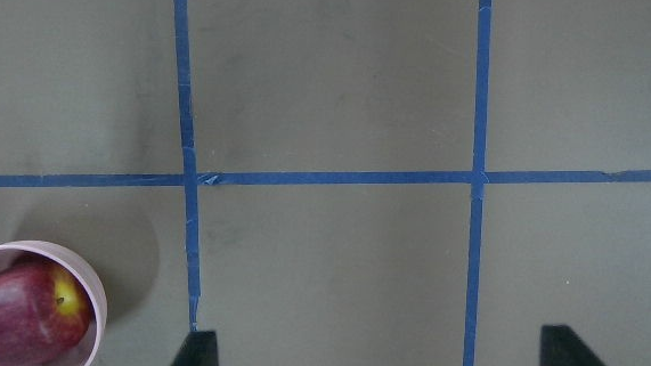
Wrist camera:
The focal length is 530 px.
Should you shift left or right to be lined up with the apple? left
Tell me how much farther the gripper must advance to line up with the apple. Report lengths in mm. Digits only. 206
